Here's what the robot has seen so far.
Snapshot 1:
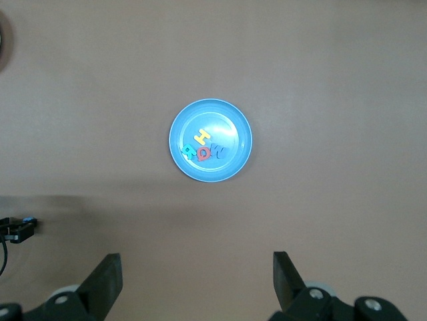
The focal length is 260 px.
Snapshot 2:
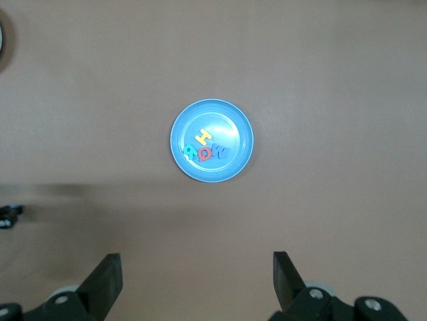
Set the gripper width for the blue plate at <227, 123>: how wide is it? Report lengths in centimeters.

20.0

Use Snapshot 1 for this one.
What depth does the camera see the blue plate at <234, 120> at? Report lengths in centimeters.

62.5

